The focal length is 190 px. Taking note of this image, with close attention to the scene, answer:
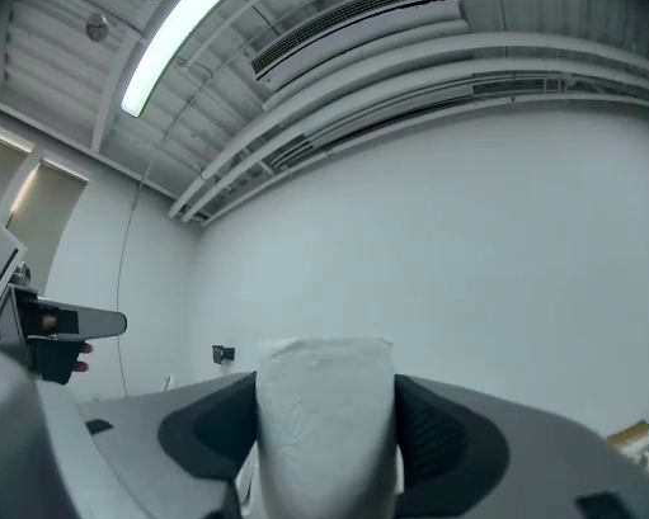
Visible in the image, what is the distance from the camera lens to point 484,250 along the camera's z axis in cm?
71.3

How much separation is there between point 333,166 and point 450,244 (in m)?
1.022

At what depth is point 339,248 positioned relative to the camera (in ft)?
3.656

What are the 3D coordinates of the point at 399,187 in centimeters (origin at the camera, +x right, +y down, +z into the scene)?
(43.4, -42.9, 106.0)

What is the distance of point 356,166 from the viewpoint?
1297 mm

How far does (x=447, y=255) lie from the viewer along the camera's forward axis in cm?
79.5

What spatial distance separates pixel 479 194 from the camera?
0.804 metres

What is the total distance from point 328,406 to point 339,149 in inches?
61.23

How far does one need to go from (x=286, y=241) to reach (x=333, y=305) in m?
0.622

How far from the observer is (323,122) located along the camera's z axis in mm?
1193

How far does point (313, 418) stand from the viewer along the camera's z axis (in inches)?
2.35

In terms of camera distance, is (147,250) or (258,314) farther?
(147,250)

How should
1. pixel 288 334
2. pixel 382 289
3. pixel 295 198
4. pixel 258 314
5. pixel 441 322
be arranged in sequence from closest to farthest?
pixel 441 322 → pixel 382 289 → pixel 288 334 → pixel 258 314 → pixel 295 198

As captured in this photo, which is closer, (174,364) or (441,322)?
(441,322)

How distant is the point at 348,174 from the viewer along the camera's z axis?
51.40 inches

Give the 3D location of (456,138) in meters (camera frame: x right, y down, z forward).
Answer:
(0.815, -0.775, 0.974)

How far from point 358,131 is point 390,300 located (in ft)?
4.342

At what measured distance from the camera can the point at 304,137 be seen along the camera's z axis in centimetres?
144.3

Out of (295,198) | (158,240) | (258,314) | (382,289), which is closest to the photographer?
(382,289)

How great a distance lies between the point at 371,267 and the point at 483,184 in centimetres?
74.6

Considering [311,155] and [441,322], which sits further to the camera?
[311,155]

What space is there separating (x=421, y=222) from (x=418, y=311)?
44.9cm

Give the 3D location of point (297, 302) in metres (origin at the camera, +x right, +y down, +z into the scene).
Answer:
(-0.161, 0.259, 1.125)
